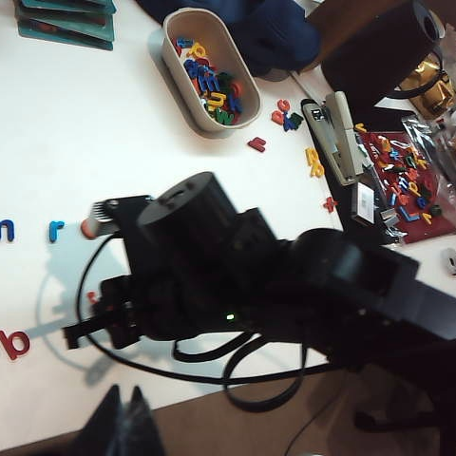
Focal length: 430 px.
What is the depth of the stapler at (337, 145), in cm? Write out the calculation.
Actual span ≈ 14.9 cm
Opposite edges: (324, 105), (351, 184)
Span in pixels = √((351 - 324)² + (184 - 105)²) = 83 px
Depth = focal length × actual span / span in pixels = 430 × 14.9 / 83 = 77.2 cm
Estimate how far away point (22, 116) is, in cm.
51.7
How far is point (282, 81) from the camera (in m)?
0.778
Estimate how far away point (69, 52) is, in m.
0.579
